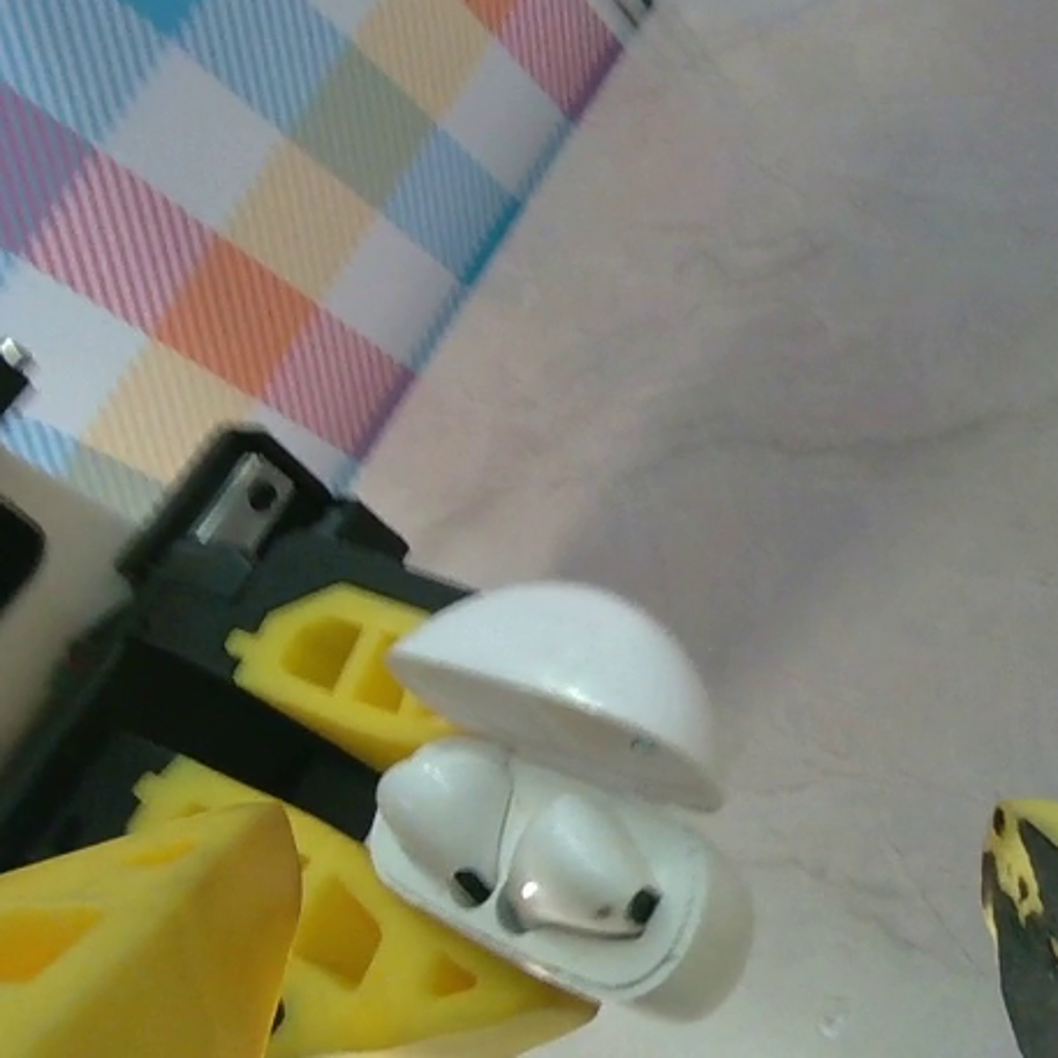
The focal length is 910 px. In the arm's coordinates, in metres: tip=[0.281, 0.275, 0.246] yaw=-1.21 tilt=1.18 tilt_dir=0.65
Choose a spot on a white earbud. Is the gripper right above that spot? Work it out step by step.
White earbud: pixel (579, 878)
Spot straight below the gripper: (638, 848)
Offset right in the picture ≈ -0.006 m
Offset up in the picture ≈ -0.003 m
Picture right, in the arm's axes = (cos(yaw), sin(yaw)) = (cos(-1.21), sin(-1.21)) = (0.353, -0.936)
Picture up, in the arm's axes = (-sin(yaw), cos(yaw)) = (0.936, 0.353)
Move = offset right × picture right + offset up × picture up = -0.006 × (0.353, -0.936) + (-0.003) × (0.936, 0.353) = (-0.005, 0.005) m
New position = tip + move = (0.281, 0.275) + (-0.005, 0.005) = (0.276, 0.280) m
Length of the move = √((-0.005)² + 0.005²) = 0.007 m
Lined up (within 0.02 m)? 0.007 < 0.02, so yes
